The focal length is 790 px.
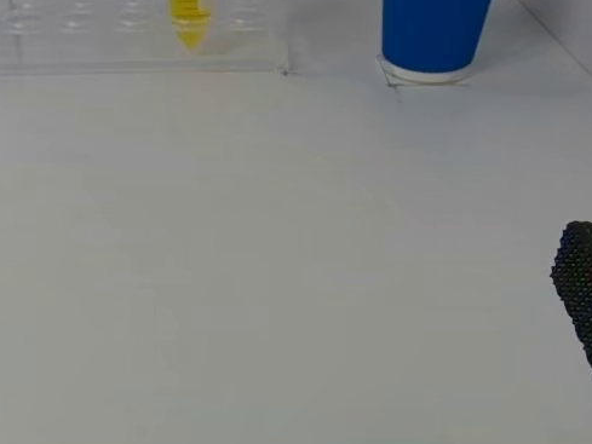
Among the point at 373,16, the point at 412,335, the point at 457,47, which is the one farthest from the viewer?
the point at 373,16

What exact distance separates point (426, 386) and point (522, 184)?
0.542ft

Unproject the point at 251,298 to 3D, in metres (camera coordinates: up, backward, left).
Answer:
(-0.033, -0.338, 0.020)

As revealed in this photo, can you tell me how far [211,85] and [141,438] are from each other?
0.29 meters

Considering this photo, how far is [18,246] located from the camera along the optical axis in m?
0.36

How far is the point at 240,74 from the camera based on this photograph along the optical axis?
1.731 feet

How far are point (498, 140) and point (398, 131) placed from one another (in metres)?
0.06

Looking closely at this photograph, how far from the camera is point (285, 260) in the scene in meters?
0.36

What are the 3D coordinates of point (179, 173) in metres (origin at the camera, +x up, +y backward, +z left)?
(0.026, -0.420, 0.063)

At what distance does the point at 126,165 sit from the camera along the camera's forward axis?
1.394ft

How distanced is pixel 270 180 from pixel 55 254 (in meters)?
0.12

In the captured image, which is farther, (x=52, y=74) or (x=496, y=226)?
(x=52, y=74)

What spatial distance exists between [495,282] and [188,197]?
15.3cm

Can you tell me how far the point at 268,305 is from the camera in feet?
1.10

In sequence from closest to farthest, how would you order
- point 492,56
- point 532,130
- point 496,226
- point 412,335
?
point 412,335 → point 496,226 → point 532,130 → point 492,56

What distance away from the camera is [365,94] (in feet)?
1.67

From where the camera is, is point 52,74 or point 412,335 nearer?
point 412,335

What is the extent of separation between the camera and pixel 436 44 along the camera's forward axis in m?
0.51

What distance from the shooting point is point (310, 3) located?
2.128 ft

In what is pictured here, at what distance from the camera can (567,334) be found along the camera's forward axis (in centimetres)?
33.1

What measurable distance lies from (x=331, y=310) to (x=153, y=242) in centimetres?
9.2

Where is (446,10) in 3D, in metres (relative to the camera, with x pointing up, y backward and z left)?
(0.125, -0.493, -0.087)

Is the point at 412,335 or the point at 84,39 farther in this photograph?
the point at 84,39
